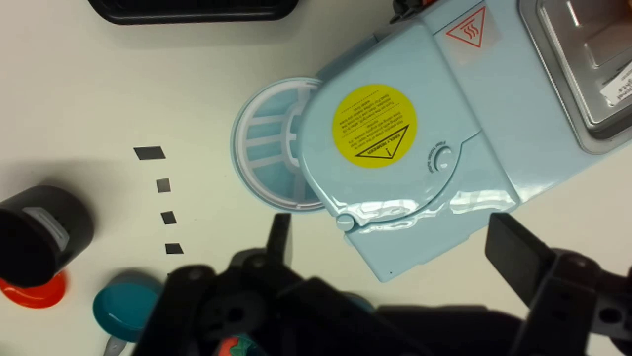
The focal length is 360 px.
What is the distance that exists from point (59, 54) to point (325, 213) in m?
0.40

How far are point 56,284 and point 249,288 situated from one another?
0.60 metres

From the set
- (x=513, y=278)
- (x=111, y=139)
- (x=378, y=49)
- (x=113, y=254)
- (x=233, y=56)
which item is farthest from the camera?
(x=113, y=254)

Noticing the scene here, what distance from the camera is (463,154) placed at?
0.28 metres

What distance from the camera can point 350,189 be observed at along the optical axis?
29.4 centimetres

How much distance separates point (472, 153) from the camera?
0.932 feet

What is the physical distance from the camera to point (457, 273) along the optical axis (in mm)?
564

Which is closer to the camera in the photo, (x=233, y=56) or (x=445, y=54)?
(x=445, y=54)

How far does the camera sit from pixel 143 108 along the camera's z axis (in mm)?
475

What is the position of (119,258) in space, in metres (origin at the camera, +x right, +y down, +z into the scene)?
(-0.301, 0.121, 0.551)

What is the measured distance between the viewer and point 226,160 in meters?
0.50

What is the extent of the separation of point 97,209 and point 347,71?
1.451ft

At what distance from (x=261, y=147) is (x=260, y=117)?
27 millimetres

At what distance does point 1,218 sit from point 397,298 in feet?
1.77

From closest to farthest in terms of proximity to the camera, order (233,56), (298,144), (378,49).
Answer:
1. (378,49)
2. (298,144)
3. (233,56)

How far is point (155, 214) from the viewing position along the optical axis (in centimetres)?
52.7

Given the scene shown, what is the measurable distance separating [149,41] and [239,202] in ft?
0.78

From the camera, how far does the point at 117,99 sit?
0.47 m

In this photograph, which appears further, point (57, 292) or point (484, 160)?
point (57, 292)

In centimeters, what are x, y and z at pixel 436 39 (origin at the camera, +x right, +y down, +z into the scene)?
(8.6, -10.1, 26.2)

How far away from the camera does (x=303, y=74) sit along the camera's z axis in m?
0.46

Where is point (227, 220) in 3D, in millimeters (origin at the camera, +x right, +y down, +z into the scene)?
(-132, 61, 532)

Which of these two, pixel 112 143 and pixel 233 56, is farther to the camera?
pixel 112 143
